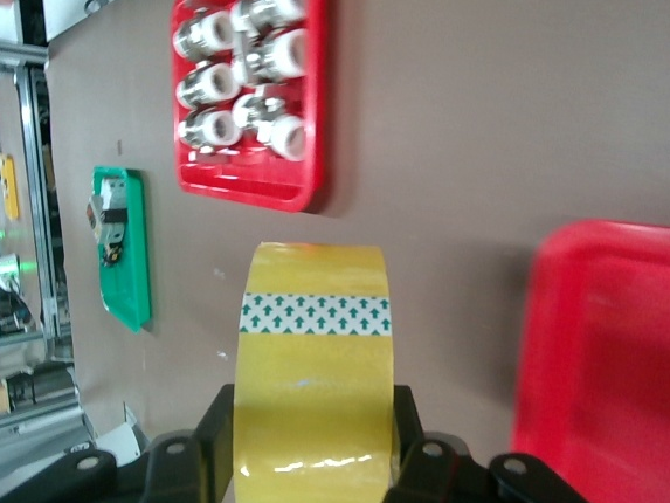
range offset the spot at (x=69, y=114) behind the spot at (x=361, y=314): 1.142 metres.
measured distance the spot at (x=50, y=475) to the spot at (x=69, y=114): 1.428 metres.
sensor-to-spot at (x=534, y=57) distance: 0.287 metres.
